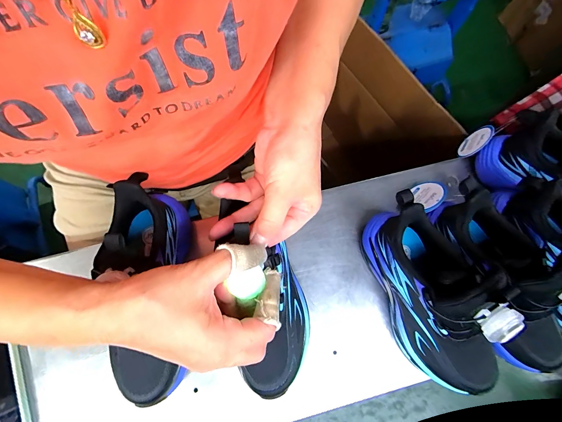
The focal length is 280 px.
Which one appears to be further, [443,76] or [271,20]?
[443,76]

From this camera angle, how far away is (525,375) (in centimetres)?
33.2

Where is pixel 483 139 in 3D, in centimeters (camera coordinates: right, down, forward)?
(26.1, -9.1, 35.4)

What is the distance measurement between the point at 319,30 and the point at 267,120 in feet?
0.272

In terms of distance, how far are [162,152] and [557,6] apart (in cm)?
181.7

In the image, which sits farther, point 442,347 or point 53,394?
point 53,394

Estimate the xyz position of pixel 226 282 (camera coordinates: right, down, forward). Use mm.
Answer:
(-44, 58, 224)

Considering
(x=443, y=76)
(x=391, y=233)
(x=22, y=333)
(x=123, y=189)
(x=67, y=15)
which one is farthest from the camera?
(x=443, y=76)

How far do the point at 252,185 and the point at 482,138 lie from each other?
31.5 centimetres

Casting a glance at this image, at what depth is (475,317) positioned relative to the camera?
216mm

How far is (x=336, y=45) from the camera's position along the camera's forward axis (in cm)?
22.8

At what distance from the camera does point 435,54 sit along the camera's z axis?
111.2 centimetres

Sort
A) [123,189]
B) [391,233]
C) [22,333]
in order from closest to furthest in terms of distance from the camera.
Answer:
[22,333] < [123,189] < [391,233]

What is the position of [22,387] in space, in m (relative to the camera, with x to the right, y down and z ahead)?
(-0.271, 0.185, 0.289)

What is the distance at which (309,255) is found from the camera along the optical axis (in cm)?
33.6

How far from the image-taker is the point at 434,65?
1.150 metres

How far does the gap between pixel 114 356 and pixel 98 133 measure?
0.719ft

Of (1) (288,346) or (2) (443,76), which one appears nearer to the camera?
(1) (288,346)

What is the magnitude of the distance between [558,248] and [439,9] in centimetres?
109.9

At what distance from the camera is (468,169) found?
14.38 inches

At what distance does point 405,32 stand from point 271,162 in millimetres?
1219

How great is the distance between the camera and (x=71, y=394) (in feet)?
0.971

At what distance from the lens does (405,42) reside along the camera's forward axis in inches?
43.99
